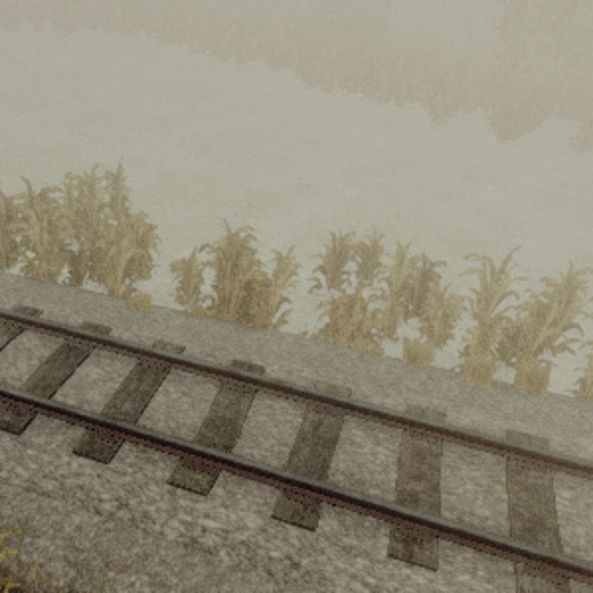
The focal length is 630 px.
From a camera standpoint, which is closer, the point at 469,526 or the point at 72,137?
the point at 469,526

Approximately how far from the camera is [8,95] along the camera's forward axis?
80.0 ft

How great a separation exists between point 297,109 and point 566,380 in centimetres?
1705

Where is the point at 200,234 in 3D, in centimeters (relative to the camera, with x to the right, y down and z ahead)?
(-241, -153, 1520)

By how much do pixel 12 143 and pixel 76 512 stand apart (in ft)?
54.2

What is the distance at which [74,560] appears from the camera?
244 inches

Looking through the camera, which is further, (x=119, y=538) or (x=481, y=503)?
(x=481, y=503)

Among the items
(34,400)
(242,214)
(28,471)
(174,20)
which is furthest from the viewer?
(174,20)

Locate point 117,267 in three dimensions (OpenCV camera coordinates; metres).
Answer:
(-3.28, -0.53, 11.06)

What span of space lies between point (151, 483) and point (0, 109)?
20634 millimetres

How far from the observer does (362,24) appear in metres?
34.1

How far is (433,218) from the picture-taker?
17.3 m

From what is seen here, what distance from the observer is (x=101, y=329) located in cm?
932

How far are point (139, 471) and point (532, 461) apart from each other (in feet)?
15.4

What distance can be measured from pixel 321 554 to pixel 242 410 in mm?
2189

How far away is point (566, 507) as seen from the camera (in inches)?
306

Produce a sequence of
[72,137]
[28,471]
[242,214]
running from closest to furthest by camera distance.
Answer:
[28,471]
[242,214]
[72,137]

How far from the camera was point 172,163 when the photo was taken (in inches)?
756

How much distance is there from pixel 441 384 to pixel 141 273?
5.95 m

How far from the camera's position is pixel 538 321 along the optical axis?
10.9m

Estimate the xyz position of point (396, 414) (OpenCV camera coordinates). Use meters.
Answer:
(1.18, 1.48, 8.35)

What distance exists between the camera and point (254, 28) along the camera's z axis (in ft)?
98.9

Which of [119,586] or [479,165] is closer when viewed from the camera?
[119,586]
